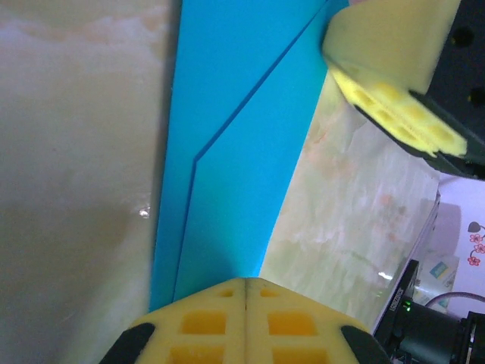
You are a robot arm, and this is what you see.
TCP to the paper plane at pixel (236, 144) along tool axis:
1.0 cm
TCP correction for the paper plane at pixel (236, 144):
left 0.3 cm and up 4.1 cm
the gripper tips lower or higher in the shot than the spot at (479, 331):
higher
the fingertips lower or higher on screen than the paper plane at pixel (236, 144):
lower
